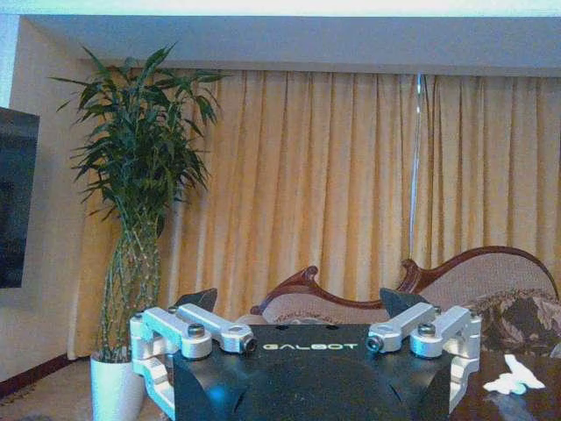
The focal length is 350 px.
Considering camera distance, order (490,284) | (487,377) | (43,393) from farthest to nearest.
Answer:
(43,393)
(490,284)
(487,377)

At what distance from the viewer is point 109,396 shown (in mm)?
1775

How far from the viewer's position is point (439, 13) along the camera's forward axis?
1806 millimetres

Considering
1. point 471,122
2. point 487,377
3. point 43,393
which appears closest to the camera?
point 487,377

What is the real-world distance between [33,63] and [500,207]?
10.704 feet

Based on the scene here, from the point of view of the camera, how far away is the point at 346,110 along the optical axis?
8.467 feet

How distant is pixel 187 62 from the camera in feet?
8.240

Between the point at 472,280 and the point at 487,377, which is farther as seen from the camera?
the point at 472,280

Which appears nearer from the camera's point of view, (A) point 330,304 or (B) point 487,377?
(B) point 487,377

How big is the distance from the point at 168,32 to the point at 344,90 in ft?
4.196

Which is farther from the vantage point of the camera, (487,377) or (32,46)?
(32,46)

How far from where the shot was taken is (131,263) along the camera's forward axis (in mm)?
1976

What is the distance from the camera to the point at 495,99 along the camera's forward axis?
2533 millimetres

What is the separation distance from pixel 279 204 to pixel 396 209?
85.0cm

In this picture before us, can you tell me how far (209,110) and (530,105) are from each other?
229.7 centimetres

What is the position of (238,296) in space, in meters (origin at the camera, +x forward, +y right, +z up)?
(2.545, -0.321, -0.604)

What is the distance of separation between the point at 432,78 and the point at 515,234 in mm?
1290

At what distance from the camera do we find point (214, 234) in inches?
101.58

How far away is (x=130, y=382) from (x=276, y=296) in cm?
89.9

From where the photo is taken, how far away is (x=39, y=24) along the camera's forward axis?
2091mm

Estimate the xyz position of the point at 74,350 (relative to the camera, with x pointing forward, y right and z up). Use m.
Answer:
(2.557, -1.554, -1.013)

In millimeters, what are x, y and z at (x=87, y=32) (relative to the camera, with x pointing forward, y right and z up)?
(2146, -1228, 1152)

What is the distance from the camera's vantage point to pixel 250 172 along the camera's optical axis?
259.4 cm
